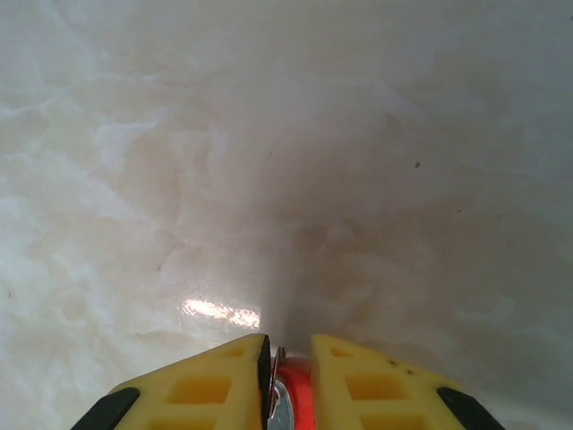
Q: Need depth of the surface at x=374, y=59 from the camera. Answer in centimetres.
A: 7.9 cm
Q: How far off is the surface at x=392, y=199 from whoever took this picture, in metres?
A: 0.084 m
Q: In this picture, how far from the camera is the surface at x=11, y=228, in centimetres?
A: 12.3 cm
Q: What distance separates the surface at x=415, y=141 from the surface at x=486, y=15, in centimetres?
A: 2.8 cm
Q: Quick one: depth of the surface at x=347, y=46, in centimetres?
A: 8.0 cm
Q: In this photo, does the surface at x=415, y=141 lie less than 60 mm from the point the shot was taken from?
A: No
